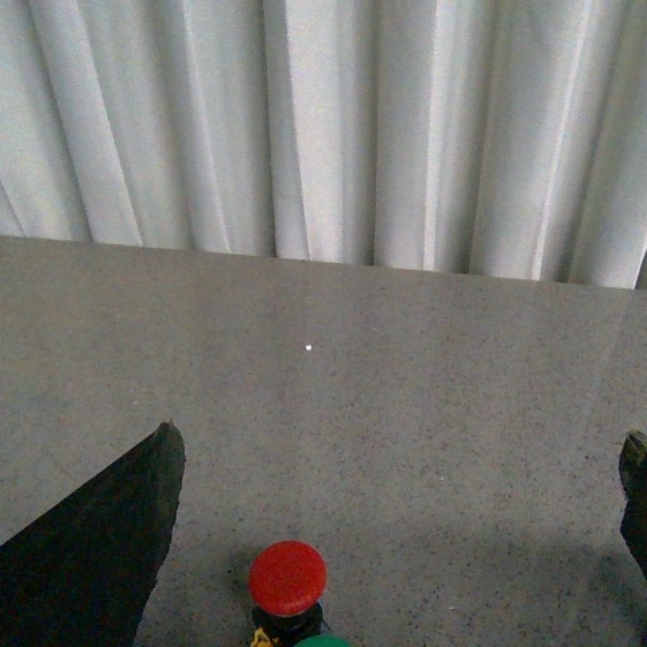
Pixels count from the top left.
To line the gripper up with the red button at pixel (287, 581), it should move 3.8 cm left and 15.9 cm down.
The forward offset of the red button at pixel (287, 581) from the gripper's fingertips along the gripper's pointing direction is 8.3 cm.
